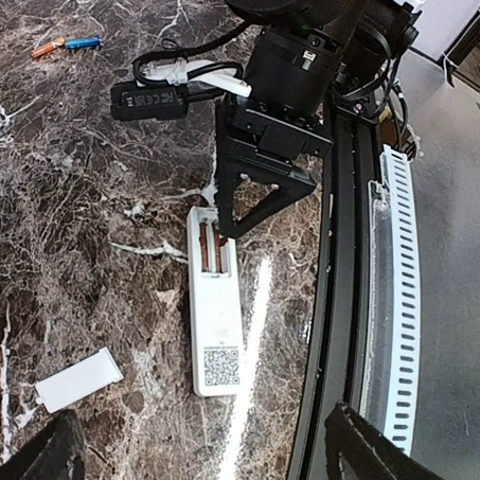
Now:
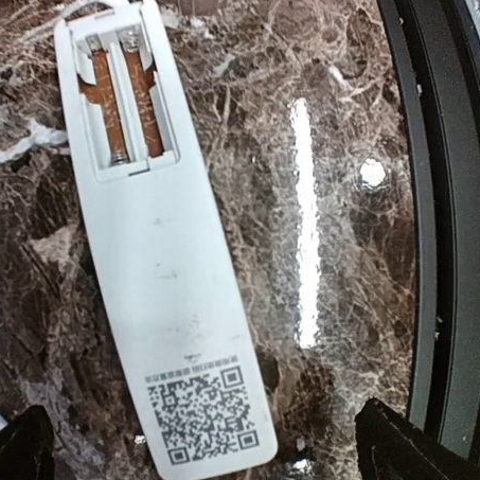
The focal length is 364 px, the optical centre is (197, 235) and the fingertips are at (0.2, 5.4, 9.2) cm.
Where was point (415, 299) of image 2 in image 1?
[308, 353]
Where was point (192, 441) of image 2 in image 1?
[215, 376]
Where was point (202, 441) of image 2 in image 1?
[219, 377]
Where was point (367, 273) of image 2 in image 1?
[287, 337]
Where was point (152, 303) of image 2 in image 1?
[212, 321]
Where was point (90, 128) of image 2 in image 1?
[200, 256]
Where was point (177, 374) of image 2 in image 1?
[216, 347]
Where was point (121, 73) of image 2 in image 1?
[211, 236]
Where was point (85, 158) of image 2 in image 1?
[197, 266]
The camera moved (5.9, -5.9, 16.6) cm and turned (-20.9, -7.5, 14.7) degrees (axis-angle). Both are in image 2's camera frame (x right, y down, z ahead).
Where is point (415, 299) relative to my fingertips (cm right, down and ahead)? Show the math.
Match in image 1: (308, 353)
Lens distortion: significant, but it mostly cancels in the depth
Corrected for the turn = (308, 353) rotated by (20.9, 7.5, -14.7) degrees = (368, 182)
Shift in y = 182 - 299 = -117 px
Pixels from centre = 182 - 235 = -53 px
Depth = (focal length * move down - pixels from centre * move ahead) / shift = (364 * (-5.9) - (-53) * 16.6) / (-117) = (-2147.6 - (-879.8)) / (-117) = -1267.8 / (-117) = 10.8 cm
Right of the camera ≈ 7.4 cm
Down from the camera ≈ 2.2 cm
From the fingertips = (right, down, depth) - fingertips = (7.4, 2.2, 10.8) - (0.2, 5.4, 9.2) = (7.2, -3.2, 1.6) cm
Is that point where the fingertips would close? no
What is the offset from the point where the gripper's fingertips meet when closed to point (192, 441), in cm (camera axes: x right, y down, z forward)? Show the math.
Match in image 1: (215, 376)
Lens distortion: significant, but it mostly cancels in the depth
Corrected for the turn = (215, 376) rotated by (20.9, 7.5, -14.7) degrees = (278, 225)
Shift in y = 225 - 441 = -216 px
Pixels from centre = 225 - 235 = -10 px
Depth = (focal length * move down - pixels from centre * move ahead) / shift = (364 * (-5.9) - (-10) * 16.6) / (-216) = (-2147.6 - (-166)) / (-216) = -1981.6 / (-216) = 9.2 cm
Right of the camera ≈ -0.2 cm
Down from the camera ≈ 5.8 cm
From the fingertips = (right, down, depth) - fingertips = (-0.2, 5.8, 9.2) - (0.2, 5.4, 9.2) = (-0.4, 0.4, 0.0) cm
Is that point where the fingertips would close? yes
